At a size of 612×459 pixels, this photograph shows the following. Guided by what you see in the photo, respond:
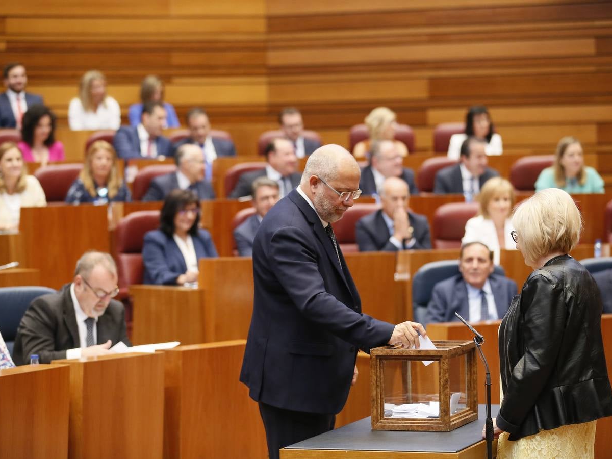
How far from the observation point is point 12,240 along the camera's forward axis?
8.74m

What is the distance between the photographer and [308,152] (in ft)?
43.2

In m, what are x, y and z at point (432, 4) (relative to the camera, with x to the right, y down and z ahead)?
(0.98, -1.74, 14.82)

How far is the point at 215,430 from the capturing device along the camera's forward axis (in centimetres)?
603

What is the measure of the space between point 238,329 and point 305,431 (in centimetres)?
318

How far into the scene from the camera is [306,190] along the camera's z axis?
4.56 m

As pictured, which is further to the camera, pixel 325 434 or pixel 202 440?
pixel 202 440

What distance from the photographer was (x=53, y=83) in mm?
15296

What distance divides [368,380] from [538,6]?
8.45 meters

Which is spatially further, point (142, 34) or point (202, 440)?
point (142, 34)

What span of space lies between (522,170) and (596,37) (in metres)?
2.86

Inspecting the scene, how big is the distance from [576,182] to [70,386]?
634 cm

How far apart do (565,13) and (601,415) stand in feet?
35.7

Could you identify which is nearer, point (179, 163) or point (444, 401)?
point (444, 401)

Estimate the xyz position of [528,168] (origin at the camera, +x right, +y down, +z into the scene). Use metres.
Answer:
(1.38, -0.38, 11.89)

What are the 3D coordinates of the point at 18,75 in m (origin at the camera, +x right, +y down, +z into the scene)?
(-2.05, -1.10, 13.68)

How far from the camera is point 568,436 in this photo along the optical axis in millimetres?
3834

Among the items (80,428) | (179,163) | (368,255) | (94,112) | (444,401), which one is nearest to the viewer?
(444,401)

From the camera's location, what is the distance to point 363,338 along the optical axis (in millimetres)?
4231

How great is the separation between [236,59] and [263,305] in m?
11.3

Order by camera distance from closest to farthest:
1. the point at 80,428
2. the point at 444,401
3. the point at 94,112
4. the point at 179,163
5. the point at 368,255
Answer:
the point at 444,401 → the point at 80,428 → the point at 368,255 → the point at 179,163 → the point at 94,112

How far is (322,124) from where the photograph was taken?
1565 cm

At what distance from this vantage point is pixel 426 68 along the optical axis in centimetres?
1515
